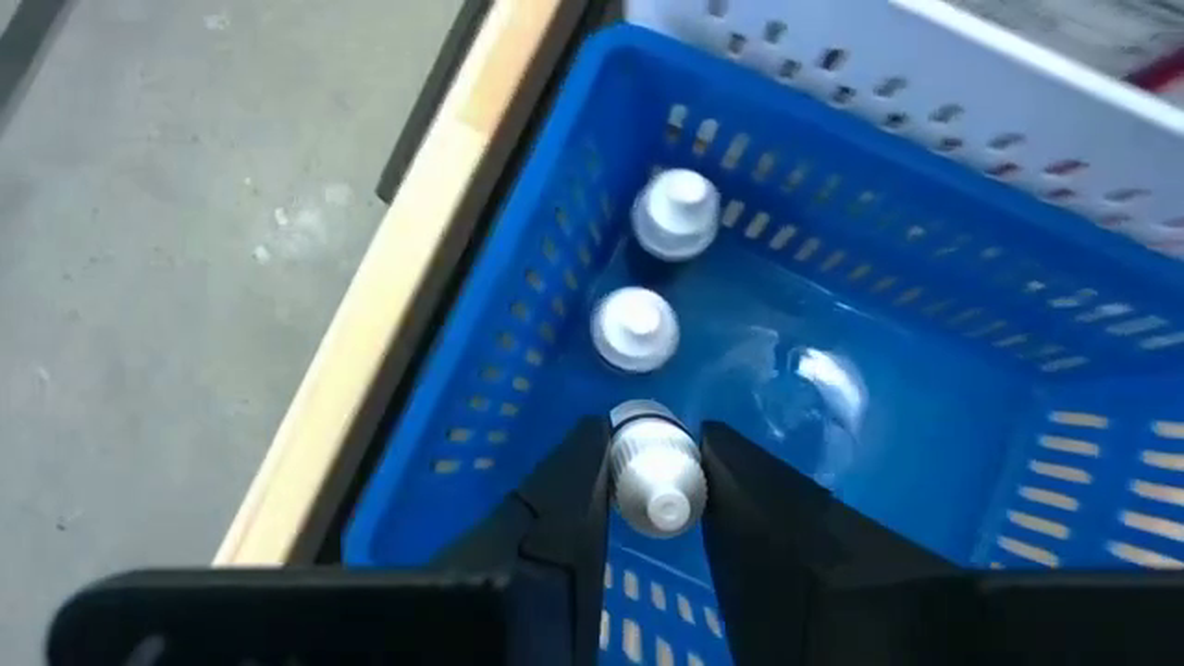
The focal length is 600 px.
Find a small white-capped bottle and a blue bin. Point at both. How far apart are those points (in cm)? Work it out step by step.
Small white-capped bottle: pixel (635, 322), depth ≈ 11.9 cm
Blue bin: pixel (1001, 313), depth ≈ 13.9 cm
Difference across the image ≈ 8.7 cm
Depth difference = 13.9 - 11.9 = 2.0 cm
Distance = √(difference across the image² + depth difference²) = √(8.7² + 2.0²) = 8.9 cm
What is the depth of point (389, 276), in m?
0.154
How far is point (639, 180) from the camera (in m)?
0.146
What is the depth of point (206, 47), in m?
1.030
